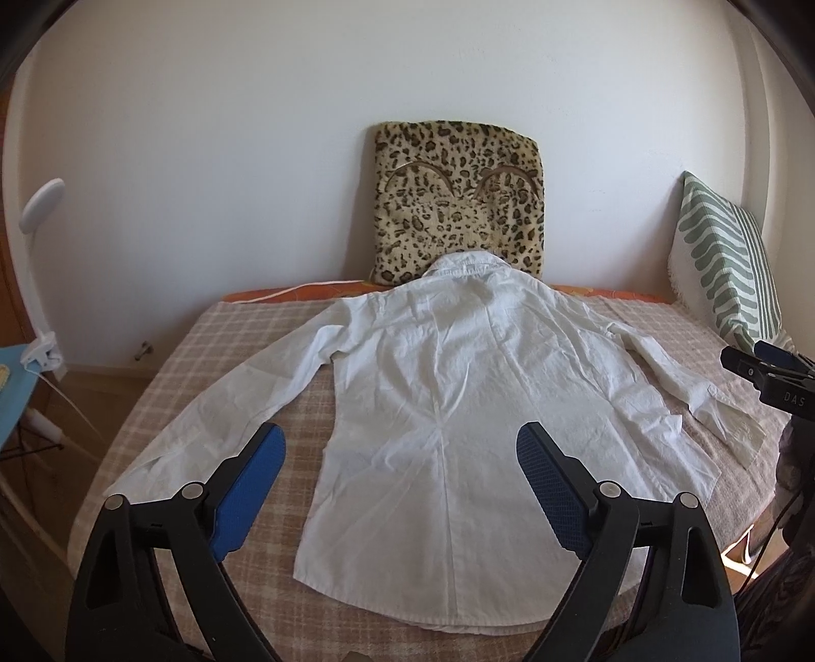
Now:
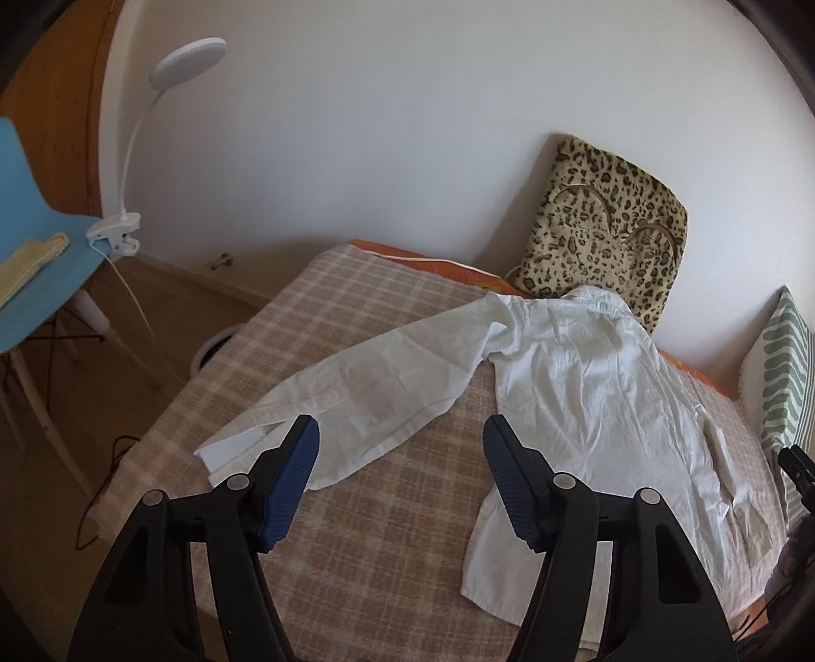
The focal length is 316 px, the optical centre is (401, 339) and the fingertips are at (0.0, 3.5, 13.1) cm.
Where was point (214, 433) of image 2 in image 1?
[116, 480]
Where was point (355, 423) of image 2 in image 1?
[209, 449]
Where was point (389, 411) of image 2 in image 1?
[229, 431]
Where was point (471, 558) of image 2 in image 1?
[300, 544]
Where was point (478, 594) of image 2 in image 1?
[311, 577]
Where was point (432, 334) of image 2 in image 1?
[267, 356]
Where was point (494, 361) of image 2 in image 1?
[334, 361]
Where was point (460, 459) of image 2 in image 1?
[296, 458]
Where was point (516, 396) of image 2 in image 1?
[354, 387]
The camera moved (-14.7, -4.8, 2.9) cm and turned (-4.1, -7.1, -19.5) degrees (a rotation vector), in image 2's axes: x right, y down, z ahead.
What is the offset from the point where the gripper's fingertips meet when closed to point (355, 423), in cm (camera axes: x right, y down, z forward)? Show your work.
In image 1: (209, 449)
Lens distortion: too large to triangulate
Depth ≈ 27.0 cm
Right of the camera ≈ -4.0 cm
Down from the camera ≈ 7.5 cm
Offset = (right, down, depth) − fingertips = (-4.0, 7.5, 27.0) − (0.0, 3.5, 13.1) = (-4.0, 4.0, 13.9) cm
If I closed now, would that point be between the fingertips? no
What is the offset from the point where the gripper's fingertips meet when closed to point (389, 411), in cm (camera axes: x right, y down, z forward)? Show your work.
In image 1: (229, 431)
Lens distortion: too large to triangulate
Depth ≈ 27.9 cm
Right of the camera ≈ -1.0 cm
Down from the camera ≈ 6.5 cm
Offset = (right, down, depth) − fingertips = (-1.0, 6.5, 27.9) − (0.0, 3.5, 13.1) = (-1.0, 3.0, 14.8) cm
If I closed now, would that point be between the fingertips? no
